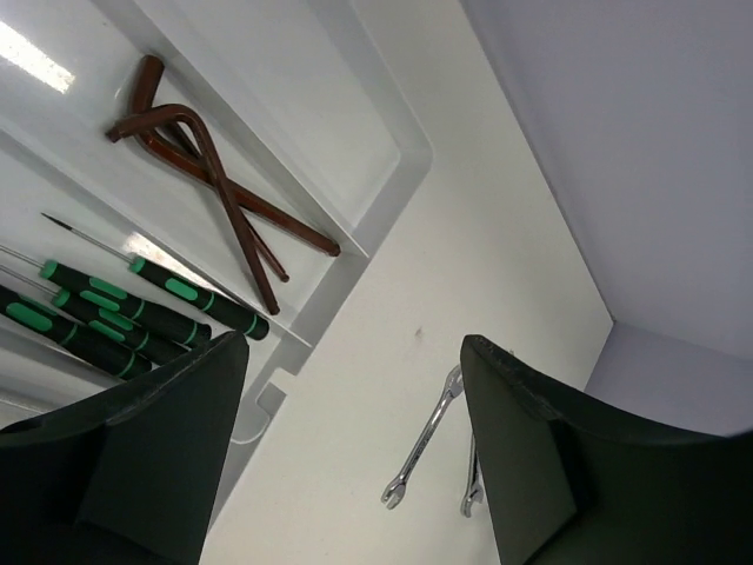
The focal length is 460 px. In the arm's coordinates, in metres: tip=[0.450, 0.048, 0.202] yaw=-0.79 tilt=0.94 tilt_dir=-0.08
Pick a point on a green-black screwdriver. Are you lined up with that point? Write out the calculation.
Green-black screwdriver: at (166, 323)
Going straight down, the gripper lands at: (147, 252)
Offset right in the picture ≈ 0.001 m
Offset up in the picture ≈ -0.040 m
Picture right, in the arm's axes = (cos(yaw), sin(yaw)) = (cos(-0.79), sin(-0.79)) = (0.704, -0.710)
Picture up, in the arm's axes = (-sin(yaw), cos(yaw)) = (0.710, 0.704)
Move = offset right × picture right + offset up × picture up = 0.001 × (0.704, -0.710) + (-0.040) × (0.710, 0.704) = (-0.028, -0.029) m
Goal = tip + move = (0.450, 0.048) + (-0.028, -0.029) = (0.422, 0.019) m
Distance to move = √((-0.028)² + (-0.029)²) = 0.040 m
Lined up (within 0.02 m)? 0.040 ≥ 0.02, so no
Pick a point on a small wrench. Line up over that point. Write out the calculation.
Small wrench: at (393, 494)
Going straight down, the gripper lands at: (147, 252)
Offset right in the picture ≈ 0.229 m
Offset up in the picture ≈ -0.327 m
Picture right, in the arm's axes = (cos(yaw), sin(yaw)) = (cos(-0.79), sin(-0.79)) = (0.704, -0.710)
Picture up, in the arm's axes = (-sin(yaw), cos(yaw)) = (0.710, 0.704)
Move = offset right × picture right + offset up × picture up = 0.229 × (0.704, -0.710) + (-0.327) × (0.710, 0.704) = (-0.071, -0.393) m
Goal = tip + move = (0.450, 0.048) + (-0.071, -0.393) = (0.379, -0.345) m
Distance to move = √((-0.071)² + (-0.393)²) = 0.399 m
Already lined up (within 0.02 m)? 0.399 ≥ 0.02, so no
